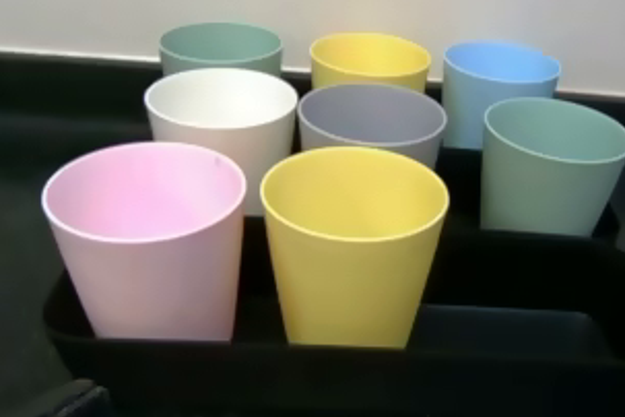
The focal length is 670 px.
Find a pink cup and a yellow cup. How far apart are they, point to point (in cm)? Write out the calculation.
Pink cup: at (143, 199), depth ≈ 27.8 cm
Yellow cup: at (353, 197), depth ≈ 30.0 cm
Offset in the image plane ≈ 8.6 cm
Depth offset = 30.0 − 27.8 = 2.2 cm
Straight-line distance = √(offset in the image plane² + depth offset²) = √(8.6² + 2.2²) = 8.9 cm
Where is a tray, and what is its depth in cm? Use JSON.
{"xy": [545, 333], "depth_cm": 33.5}
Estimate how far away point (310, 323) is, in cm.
26.9
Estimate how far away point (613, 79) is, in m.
0.497
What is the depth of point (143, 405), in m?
0.272
